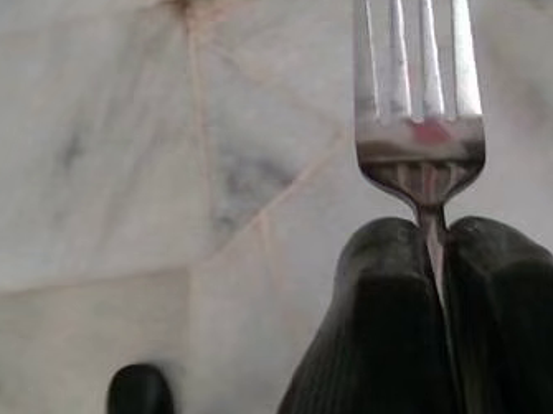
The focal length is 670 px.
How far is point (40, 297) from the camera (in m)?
0.748
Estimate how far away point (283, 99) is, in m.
0.748
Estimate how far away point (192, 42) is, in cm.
78.8
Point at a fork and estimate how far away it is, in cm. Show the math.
Pixel: (421, 144)
Opposite edges: (355, 128), (482, 125)
Size in the image = sqrt((482 - 355)^2 + (128 - 125)^2) = 127 px
True size: about 2.3 cm
Depth = focal length * true size / size in the image = 670 * 2.3 / 127 = 12.1 cm
